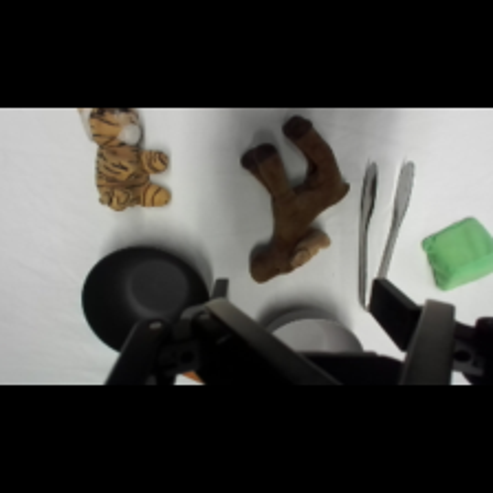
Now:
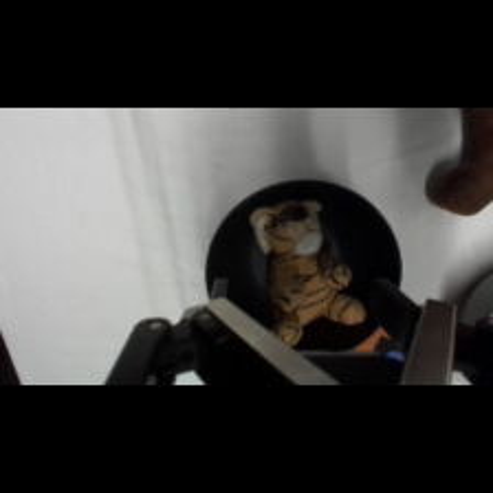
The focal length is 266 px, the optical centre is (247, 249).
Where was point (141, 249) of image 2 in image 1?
[43, 261]
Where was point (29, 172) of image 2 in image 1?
out of view
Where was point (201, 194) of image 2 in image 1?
[96, 231]
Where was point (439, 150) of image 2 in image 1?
[259, 235]
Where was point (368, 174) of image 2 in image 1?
[214, 241]
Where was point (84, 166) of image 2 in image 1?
[2, 192]
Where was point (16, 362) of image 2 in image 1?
out of view
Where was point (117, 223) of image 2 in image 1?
[25, 238]
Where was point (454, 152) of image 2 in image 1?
[268, 239]
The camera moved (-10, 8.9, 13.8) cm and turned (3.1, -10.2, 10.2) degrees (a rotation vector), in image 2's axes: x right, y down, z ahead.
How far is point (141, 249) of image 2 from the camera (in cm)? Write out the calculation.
Match in image 1: (43, 261)
Lens distortion: small
Without the rotation = (43, 261) rotated by (-3.1, 10.2, -10.2) degrees = (114, 302)
Disparity in y = 302 − 249 = 53 px
Pixels from centre = 302 − 249 = 53 px
Depth = (focal length × move down − pixels from centre × move ahead) / disparity = (266 × 8.9 − 53 × 13.8) / 53 = (2367.4 − 731.4) / 53 = 1636 / 53 = 30.9 cm
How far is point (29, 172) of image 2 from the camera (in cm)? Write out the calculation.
Match in image 1: out of view, so can't triangulate
Estimated depth ≈ 29.9 cm
